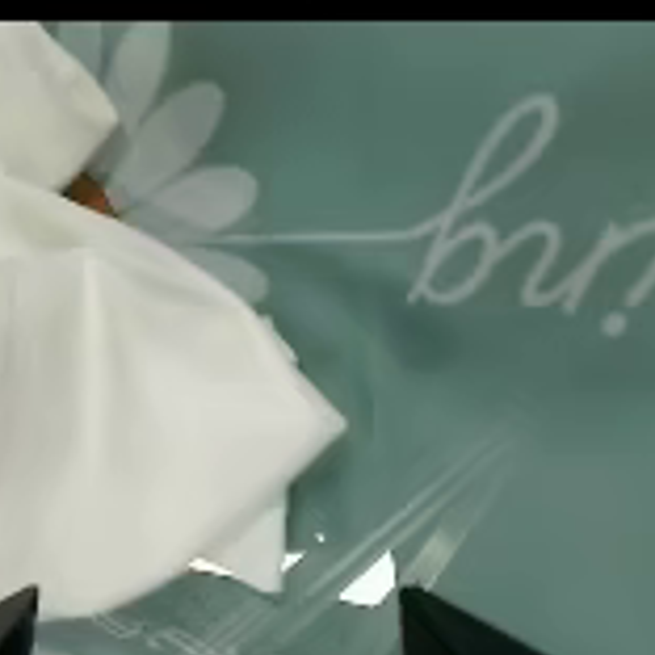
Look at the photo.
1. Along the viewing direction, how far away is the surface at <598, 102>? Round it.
about 17cm
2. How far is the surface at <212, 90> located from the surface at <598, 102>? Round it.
about 8cm
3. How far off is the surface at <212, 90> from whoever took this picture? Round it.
about 21cm
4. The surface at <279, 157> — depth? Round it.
about 20cm
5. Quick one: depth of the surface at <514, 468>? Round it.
about 20cm
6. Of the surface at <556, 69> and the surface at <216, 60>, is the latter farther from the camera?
yes
